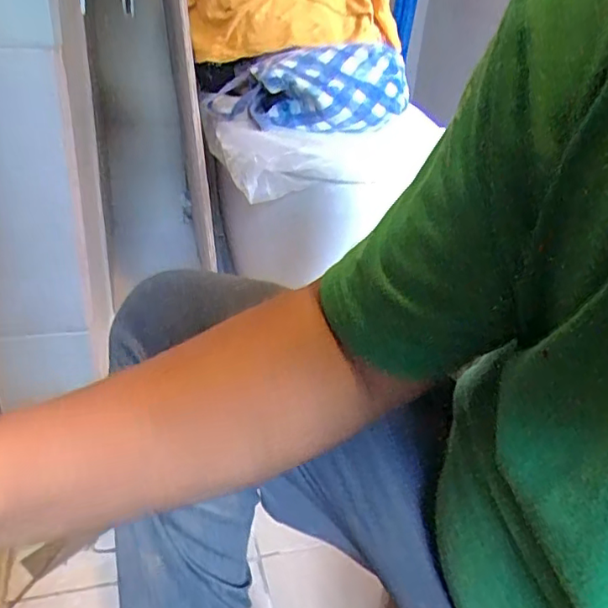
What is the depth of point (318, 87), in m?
0.838
